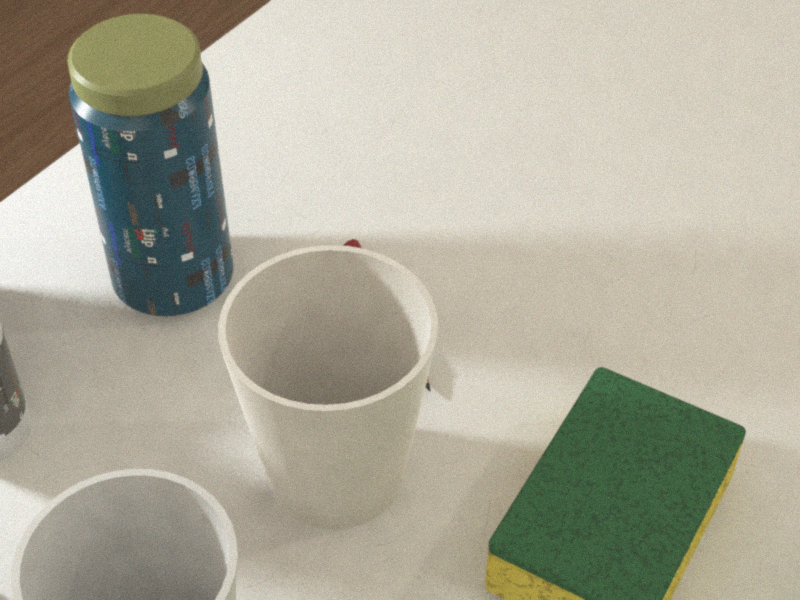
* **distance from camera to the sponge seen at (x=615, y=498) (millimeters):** 594
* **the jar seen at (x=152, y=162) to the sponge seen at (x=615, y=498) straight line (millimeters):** 257
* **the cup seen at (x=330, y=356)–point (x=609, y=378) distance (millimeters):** 130
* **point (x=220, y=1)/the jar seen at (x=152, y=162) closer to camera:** jar seen at (x=152, y=162)
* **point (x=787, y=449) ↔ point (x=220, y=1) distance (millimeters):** 1905
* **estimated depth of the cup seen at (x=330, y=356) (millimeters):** 640
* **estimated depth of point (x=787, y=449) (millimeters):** 658
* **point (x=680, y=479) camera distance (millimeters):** 601
